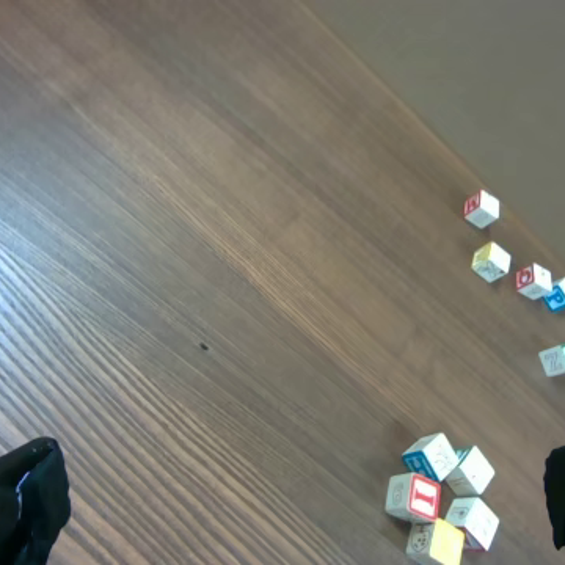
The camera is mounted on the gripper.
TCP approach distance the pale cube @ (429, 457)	242 mm.
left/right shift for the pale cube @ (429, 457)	Right by 92 mm.
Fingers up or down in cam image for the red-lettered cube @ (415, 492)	Down.
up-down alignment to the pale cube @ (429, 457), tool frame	Down by 239 mm.
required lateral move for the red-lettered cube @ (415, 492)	Right.
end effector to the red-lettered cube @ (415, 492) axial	215 mm.
